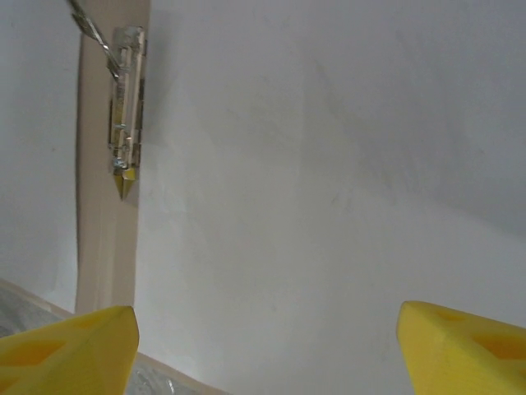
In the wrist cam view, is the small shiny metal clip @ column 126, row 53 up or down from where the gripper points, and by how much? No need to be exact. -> 3 inches up
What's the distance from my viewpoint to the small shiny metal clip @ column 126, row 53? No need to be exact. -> roughly 7 inches
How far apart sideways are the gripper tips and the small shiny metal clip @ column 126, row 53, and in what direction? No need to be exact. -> 3 inches to the left
